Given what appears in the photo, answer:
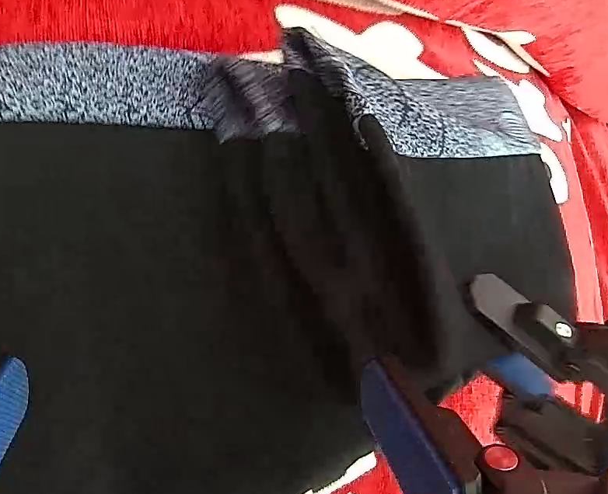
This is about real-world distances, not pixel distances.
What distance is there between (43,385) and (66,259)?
0.146ft

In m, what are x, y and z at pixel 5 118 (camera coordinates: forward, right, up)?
(0.141, -0.104, 0.046)

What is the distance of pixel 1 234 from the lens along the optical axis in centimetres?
13.6

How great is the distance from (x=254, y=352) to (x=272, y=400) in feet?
0.064

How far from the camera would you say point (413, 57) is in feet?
0.885

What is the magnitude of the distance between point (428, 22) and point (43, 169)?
0.257 m

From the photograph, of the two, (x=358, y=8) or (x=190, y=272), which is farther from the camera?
(x=358, y=8)

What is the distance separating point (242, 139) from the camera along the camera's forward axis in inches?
7.50

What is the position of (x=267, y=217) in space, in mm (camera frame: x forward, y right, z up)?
(188, -14, 11)

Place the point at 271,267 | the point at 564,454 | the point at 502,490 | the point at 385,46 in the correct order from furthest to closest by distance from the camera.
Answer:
1. the point at 385,46
2. the point at 271,267
3. the point at 564,454
4. the point at 502,490

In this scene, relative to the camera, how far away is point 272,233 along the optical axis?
187 millimetres

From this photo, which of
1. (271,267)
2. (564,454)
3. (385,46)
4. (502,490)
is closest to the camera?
(502,490)

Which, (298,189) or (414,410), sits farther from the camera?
(298,189)

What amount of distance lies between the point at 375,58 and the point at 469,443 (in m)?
0.216

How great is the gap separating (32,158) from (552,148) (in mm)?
381

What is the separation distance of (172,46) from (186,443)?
0.517 feet

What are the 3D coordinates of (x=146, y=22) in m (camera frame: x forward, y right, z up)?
(0.177, -0.062, 0.095)

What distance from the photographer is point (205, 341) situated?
16.7 cm

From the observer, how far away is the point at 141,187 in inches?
6.57

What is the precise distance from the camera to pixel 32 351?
135mm

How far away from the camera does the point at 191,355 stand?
0.163m

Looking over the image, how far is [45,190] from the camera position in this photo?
0.481ft
